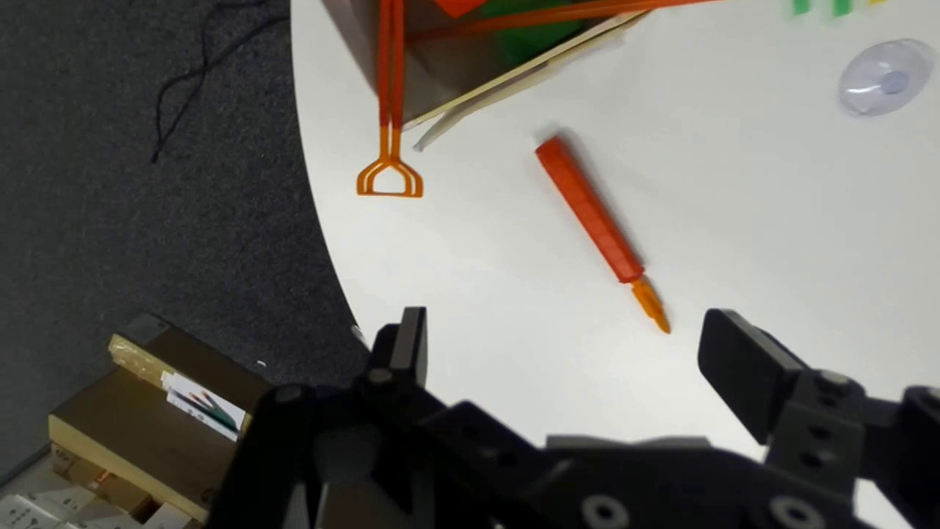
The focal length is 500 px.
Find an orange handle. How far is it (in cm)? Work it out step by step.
Location: (556, 159)
Opposite edges: (545, 142), (634, 280)
Apparent size = √((634 - 545)² + (280 - 142)²) = 164 px
Actual size ≈ 13.4 cm
Depth = focal length × actual size / apparent size = 500 × 13.4 / 164 = 40.9 cm
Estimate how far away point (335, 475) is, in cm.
11.2
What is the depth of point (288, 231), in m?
1.461
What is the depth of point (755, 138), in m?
0.354
